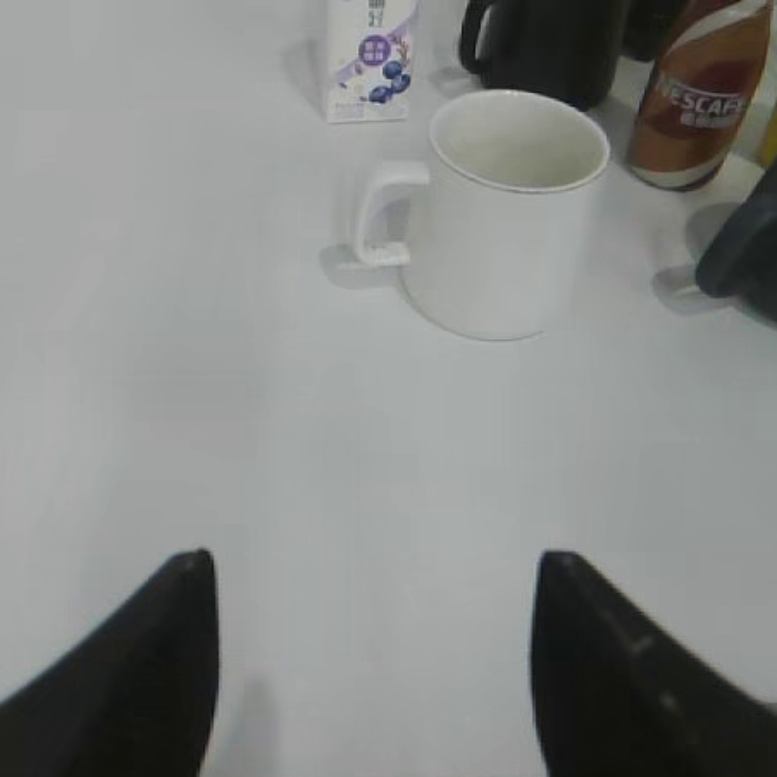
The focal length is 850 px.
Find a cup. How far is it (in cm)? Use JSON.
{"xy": [505, 188], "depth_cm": 35.7}
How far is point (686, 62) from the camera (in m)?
0.462
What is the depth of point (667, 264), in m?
0.459
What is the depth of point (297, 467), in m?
0.354
